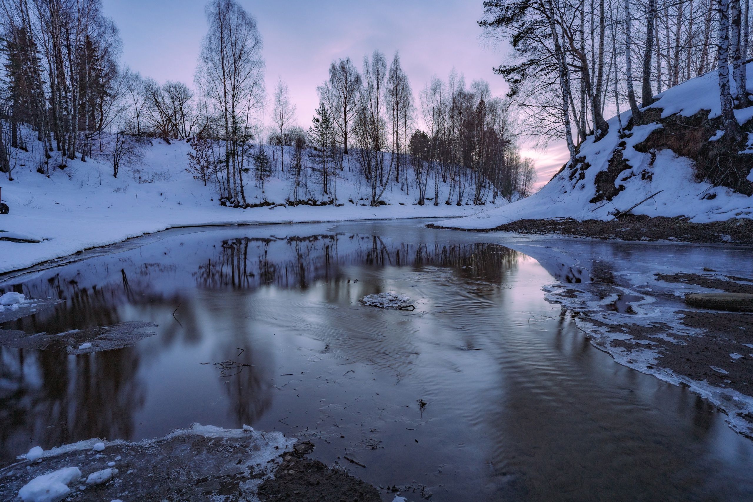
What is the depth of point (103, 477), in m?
2.01
